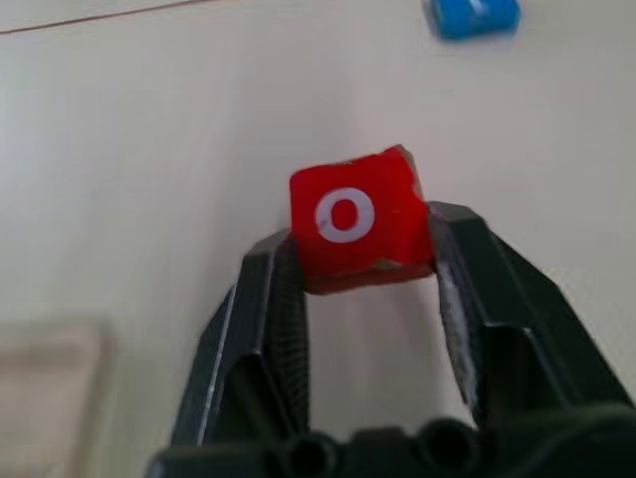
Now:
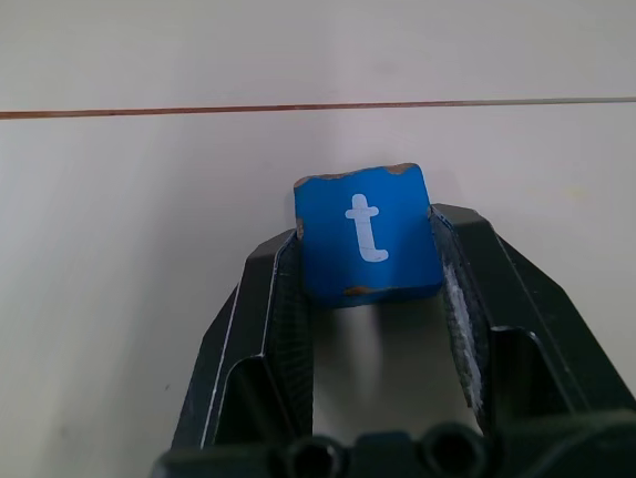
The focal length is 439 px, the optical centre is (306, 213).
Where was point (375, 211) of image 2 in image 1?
moved
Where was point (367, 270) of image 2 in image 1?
moved
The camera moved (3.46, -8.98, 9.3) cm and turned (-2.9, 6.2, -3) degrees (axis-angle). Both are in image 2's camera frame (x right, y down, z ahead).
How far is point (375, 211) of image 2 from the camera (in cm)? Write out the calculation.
Match in image 1: it moved, so can't triangulate
Depth by eye: about 10.4 cm
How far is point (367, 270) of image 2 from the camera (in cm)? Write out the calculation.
Match in image 1: it moved, so can't triangulate
Depth by eye: about 9.9 cm
